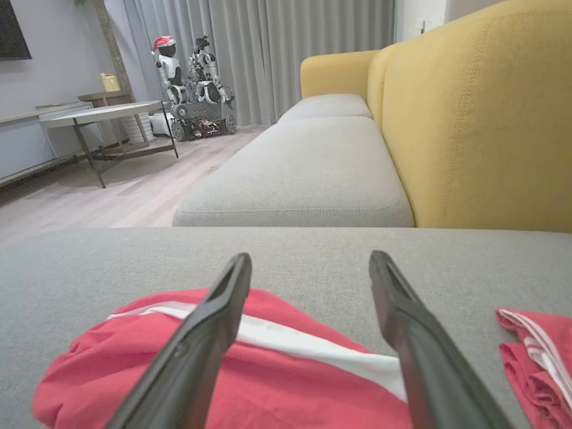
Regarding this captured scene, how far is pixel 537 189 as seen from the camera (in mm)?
457

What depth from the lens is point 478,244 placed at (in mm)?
378

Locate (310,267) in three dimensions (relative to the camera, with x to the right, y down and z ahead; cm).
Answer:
(3.0, 6.6, 35.6)

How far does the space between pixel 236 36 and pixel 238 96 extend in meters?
0.642

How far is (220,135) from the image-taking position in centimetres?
346.7

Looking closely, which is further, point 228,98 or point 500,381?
point 228,98

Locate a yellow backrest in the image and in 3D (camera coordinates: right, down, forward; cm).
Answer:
(508, 113), at (33.6, -15.4, 42.6)

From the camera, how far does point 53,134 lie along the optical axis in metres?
2.377

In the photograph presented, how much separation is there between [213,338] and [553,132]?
569 millimetres

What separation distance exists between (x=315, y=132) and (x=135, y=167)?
6.182 feet

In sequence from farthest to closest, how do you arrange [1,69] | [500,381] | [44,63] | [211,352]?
[44,63] > [1,69] > [500,381] > [211,352]

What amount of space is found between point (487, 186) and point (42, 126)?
287.4cm

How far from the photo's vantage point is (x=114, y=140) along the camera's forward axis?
11.053 feet

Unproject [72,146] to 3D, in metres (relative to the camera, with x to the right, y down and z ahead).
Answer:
(-1.756, -0.554, 2.540)

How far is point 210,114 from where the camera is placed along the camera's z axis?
3.469 m

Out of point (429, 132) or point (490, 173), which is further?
point (429, 132)

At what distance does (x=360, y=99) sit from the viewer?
2.302 m

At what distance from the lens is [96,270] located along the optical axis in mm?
413
